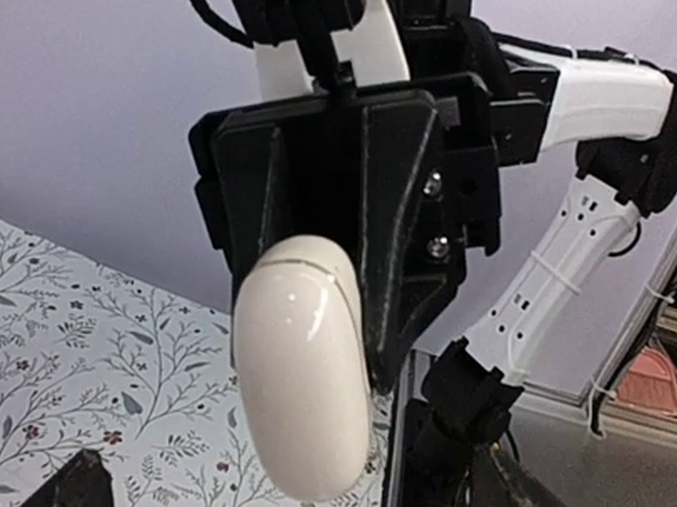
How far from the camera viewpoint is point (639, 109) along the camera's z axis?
0.37 metres

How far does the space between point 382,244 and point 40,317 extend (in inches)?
22.43

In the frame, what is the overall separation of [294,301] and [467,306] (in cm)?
67.5

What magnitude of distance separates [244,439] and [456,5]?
441mm

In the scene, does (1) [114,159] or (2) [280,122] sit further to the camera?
(1) [114,159]

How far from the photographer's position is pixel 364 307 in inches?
4.64

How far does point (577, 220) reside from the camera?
46.2cm

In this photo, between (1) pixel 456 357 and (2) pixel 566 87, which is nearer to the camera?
(2) pixel 566 87

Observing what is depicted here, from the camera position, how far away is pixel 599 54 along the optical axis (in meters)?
0.35

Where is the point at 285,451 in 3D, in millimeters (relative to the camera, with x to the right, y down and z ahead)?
(-9, 37, 101)

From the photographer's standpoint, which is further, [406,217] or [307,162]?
[307,162]

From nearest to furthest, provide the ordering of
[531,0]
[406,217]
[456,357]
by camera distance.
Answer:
[406,217] → [456,357] → [531,0]

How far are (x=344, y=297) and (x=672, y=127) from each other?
0.41 metres

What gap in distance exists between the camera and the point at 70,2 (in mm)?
639

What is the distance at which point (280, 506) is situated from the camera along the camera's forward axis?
47.6 centimetres

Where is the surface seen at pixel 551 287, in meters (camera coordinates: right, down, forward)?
(0.185, 0.032, 0.473)

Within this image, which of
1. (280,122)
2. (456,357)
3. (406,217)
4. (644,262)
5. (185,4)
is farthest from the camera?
(644,262)

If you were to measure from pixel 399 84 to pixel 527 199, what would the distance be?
54.5 centimetres

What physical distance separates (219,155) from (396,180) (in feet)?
0.18

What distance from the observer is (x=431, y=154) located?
14.8 centimetres

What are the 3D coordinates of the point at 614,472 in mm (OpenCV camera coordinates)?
(357, 288, 645)

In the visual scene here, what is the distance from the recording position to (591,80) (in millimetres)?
321

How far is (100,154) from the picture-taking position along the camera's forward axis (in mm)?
716
